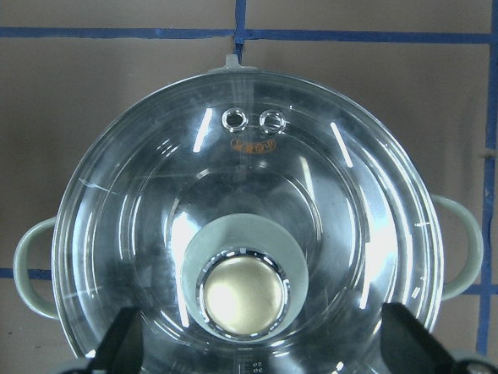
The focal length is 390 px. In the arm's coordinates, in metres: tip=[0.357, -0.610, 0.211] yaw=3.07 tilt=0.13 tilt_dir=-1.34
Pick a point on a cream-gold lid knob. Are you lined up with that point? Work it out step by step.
Cream-gold lid knob: at (243, 296)
Spot straight below the gripper: (257, 298)
Offset right in the image ~ -0.006 m
Offset up in the image ~ 0.001 m
Image right, in the arm's axes = (cos(yaw), sin(yaw)) = (cos(3.07), sin(3.07)) = (-0.997, 0.072)
Image up, in the arm's axes = (-sin(yaw), cos(yaw)) = (-0.072, -0.997)
Move = offset right * image right + offset up * image up = -0.006 * (-0.997, 0.072) + 0.001 * (-0.072, -0.997) = (0.006, -0.001) m
New position = tip + move = (0.357, -0.610) + (0.006, -0.001) = (0.363, -0.611) m
Length of the move = sqrt(0.006**2 + (-0.001)**2) = 0.006 m
Lined up (within 0.02 m)? 0.006 < 0.02, so yes
